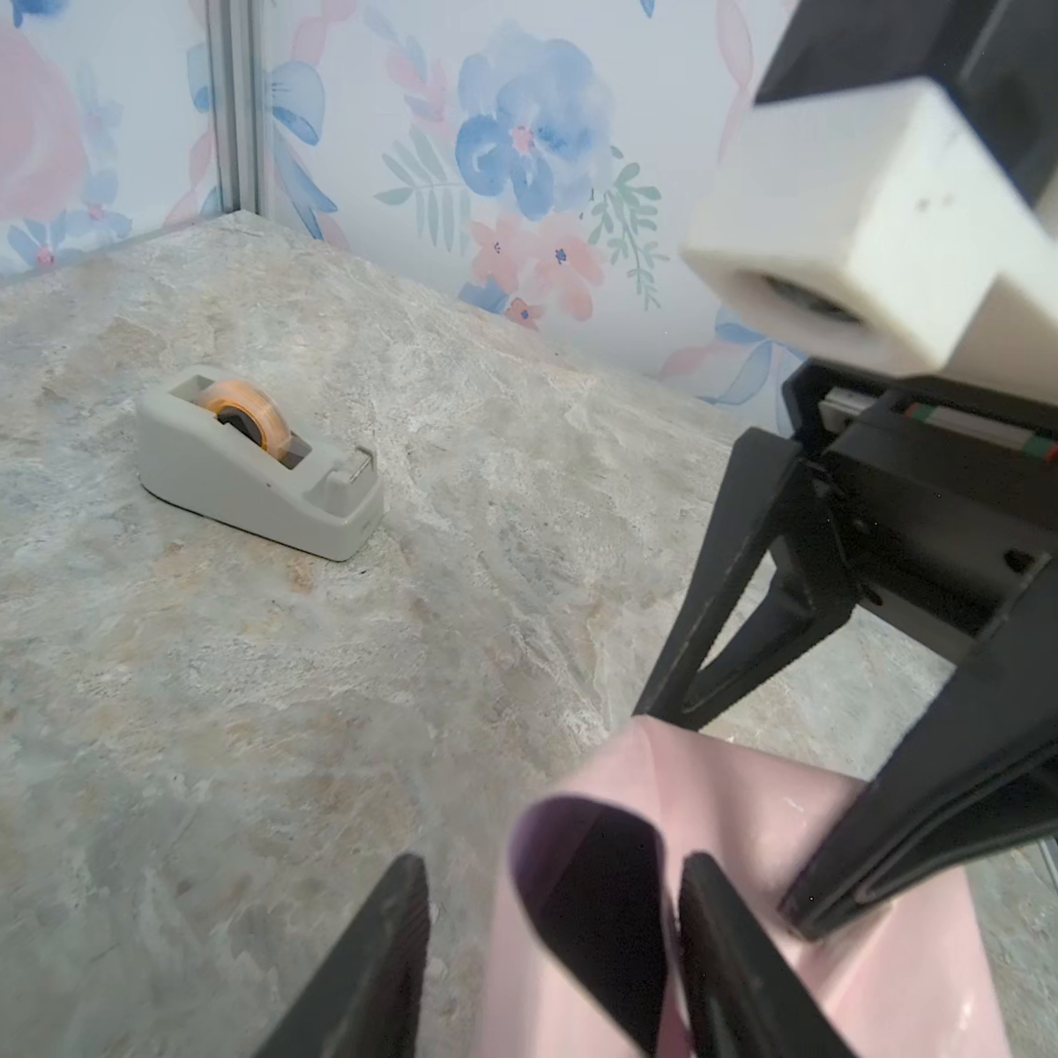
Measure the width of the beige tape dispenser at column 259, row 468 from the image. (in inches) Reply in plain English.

For the beige tape dispenser at column 259, row 468, the width is 2.5 inches.

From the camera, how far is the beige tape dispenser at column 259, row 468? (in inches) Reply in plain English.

The beige tape dispenser at column 259, row 468 lies at roughly 11.7 inches from the camera.

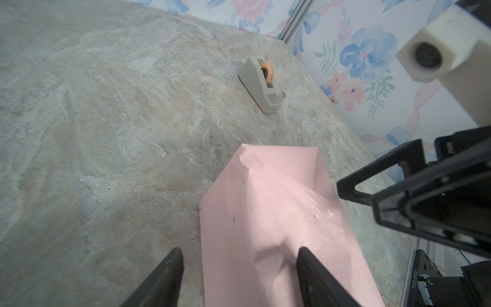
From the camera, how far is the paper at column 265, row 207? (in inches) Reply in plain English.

The paper at column 265, row 207 lies at roughly 4.0 inches from the camera.

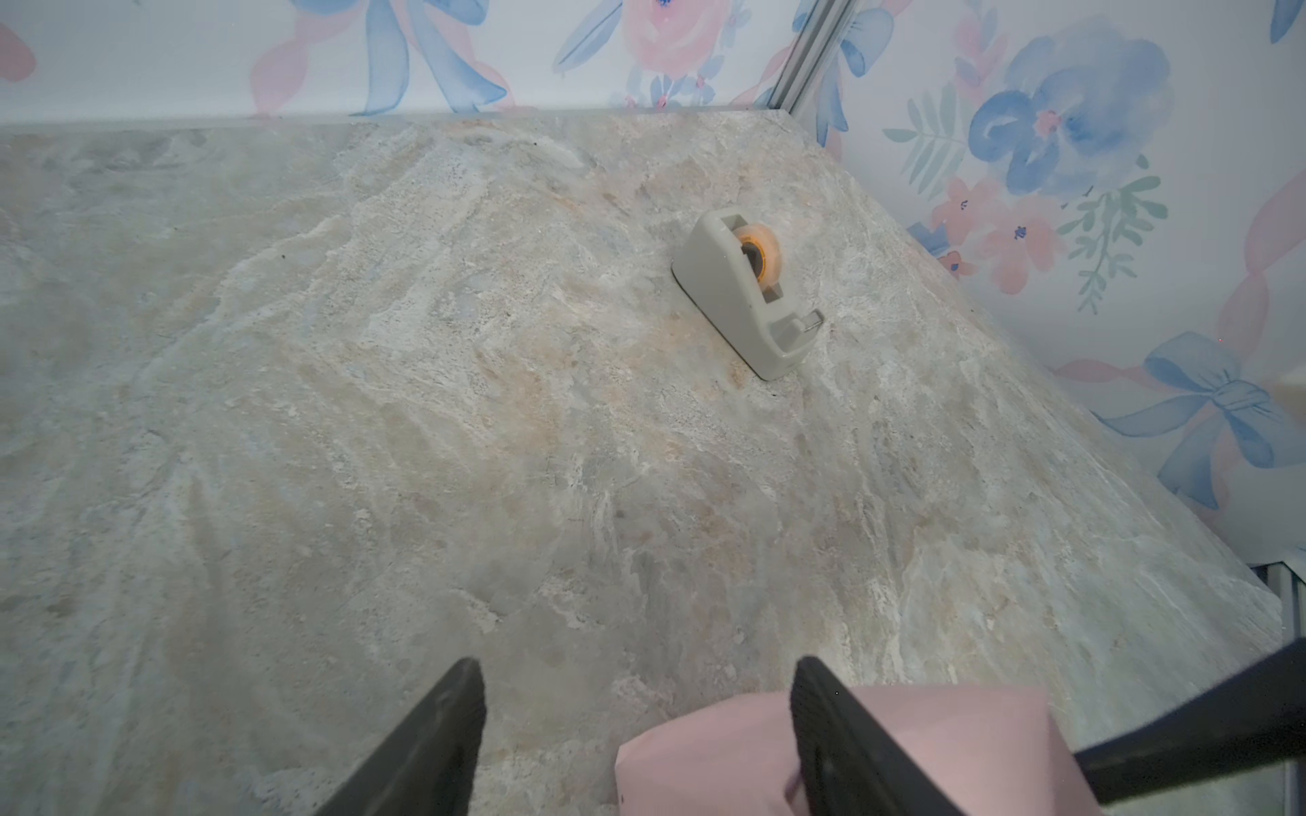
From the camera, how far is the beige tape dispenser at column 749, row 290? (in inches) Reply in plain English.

The beige tape dispenser at column 749, row 290 lies at roughly 12.7 inches from the camera.

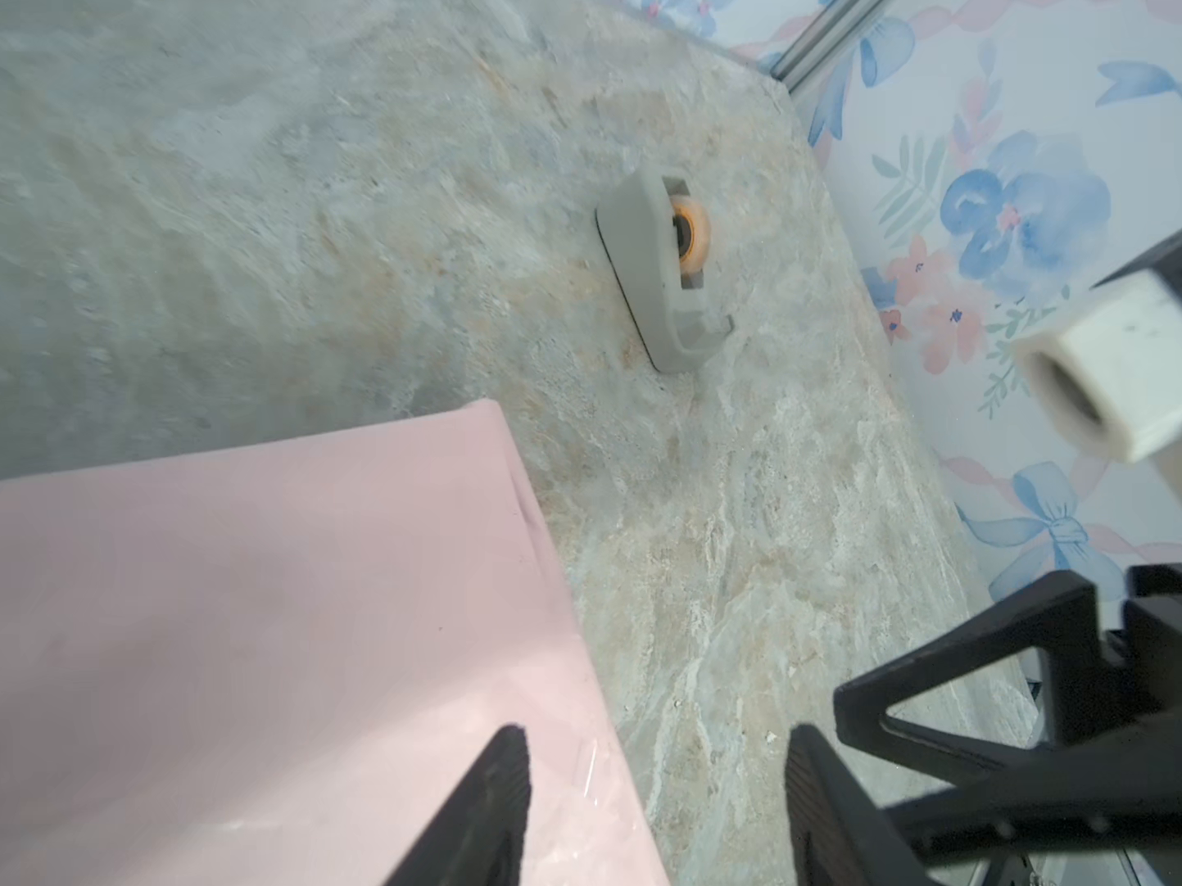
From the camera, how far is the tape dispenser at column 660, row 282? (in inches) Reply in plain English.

The tape dispenser at column 660, row 282 lies at roughly 13.6 inches from the camera.

